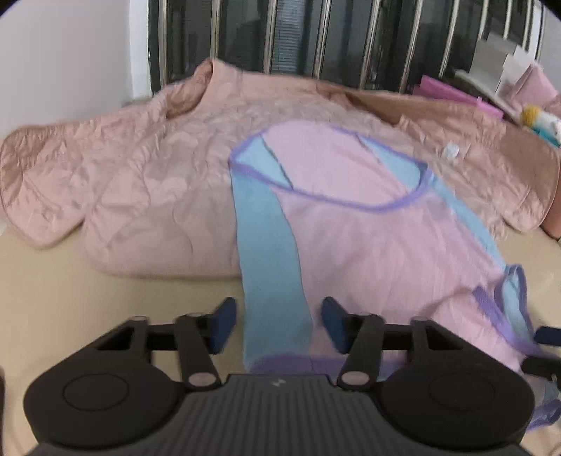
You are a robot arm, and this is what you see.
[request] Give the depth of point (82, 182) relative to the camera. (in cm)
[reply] 26.2 centimeters
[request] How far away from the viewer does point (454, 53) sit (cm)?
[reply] 52.8 centimeters
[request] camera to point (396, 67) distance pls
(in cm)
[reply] 61.7 centimeters
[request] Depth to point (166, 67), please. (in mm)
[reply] 530 millimeters
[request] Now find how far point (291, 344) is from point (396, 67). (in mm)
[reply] 820 millimeters
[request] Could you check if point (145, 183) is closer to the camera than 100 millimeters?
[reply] no
